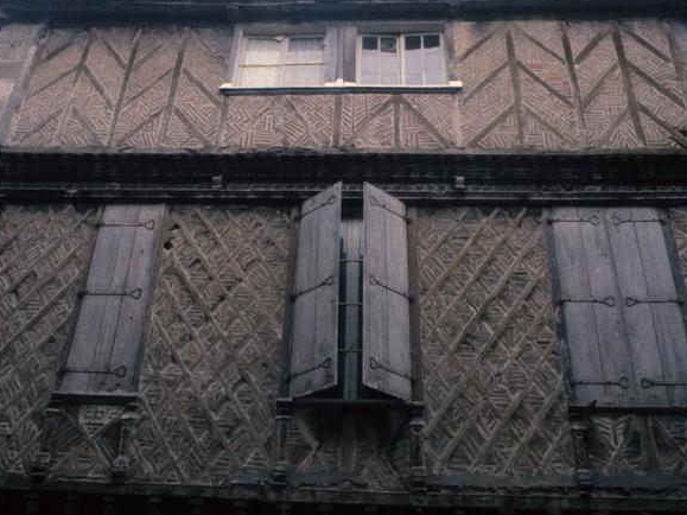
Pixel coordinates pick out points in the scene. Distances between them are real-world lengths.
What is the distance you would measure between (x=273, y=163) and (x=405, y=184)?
58.2 inches

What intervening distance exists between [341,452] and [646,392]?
284cm

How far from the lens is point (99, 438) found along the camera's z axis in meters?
6.67

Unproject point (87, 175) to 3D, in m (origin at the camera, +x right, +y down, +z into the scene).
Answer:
(-2.89, -0.93, 8.23)

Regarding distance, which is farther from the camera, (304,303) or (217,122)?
(217,122)

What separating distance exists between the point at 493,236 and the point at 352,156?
5.75ft

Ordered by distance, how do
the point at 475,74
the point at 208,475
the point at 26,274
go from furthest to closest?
the point at 475,74
the point at 26,274
the point at 208,475

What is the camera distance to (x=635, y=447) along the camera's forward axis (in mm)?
6605

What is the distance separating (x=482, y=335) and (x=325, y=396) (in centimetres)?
165

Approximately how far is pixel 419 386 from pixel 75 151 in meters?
4.74

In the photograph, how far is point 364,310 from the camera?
22.4 feet

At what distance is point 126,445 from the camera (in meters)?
6.60

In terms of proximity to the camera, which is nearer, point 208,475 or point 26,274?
point 208,475

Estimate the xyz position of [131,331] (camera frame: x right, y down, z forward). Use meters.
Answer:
(-2.10, 0.73, 7.20)

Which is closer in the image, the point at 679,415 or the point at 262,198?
the point at 679,415

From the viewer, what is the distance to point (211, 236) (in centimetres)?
789

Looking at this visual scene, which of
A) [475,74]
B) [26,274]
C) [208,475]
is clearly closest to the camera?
[208,475]

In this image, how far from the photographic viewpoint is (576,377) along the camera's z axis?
6.95 meters

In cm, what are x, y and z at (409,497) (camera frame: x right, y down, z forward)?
(56, 203, 623)

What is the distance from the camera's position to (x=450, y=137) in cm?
847

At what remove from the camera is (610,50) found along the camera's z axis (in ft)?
30.4

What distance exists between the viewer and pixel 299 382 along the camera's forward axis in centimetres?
667

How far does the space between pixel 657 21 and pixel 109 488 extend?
27.7 ft
